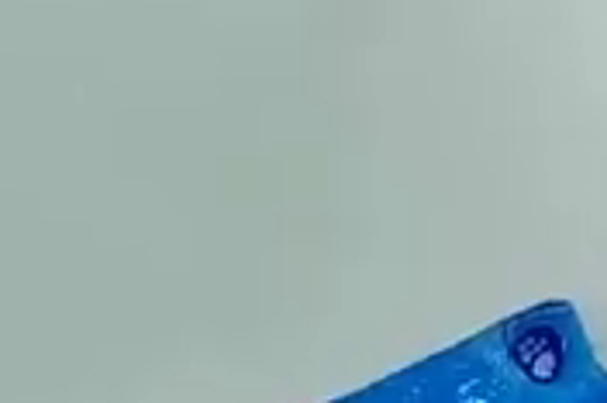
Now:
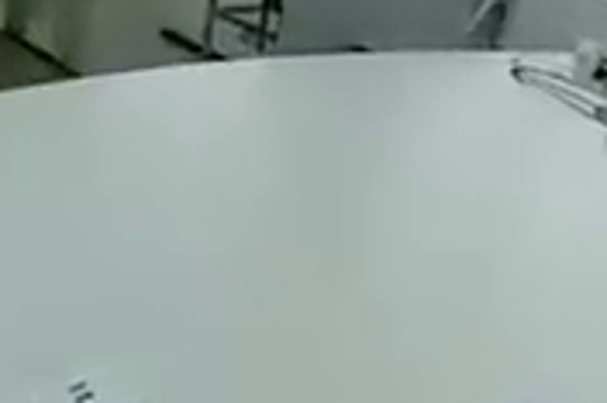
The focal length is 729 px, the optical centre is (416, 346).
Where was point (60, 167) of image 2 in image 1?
out of view
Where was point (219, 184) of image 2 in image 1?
out of view
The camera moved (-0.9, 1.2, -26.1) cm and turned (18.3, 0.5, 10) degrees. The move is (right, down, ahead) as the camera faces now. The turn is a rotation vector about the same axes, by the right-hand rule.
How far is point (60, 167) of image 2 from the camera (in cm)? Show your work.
Match in image 1: out of view, so can't triangulate
Depth by eye ≈ 65.1 cm
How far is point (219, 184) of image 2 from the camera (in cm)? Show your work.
Match in image 1: out of view, so can't triangulate
Depth by eye ≈ 69.3 cm
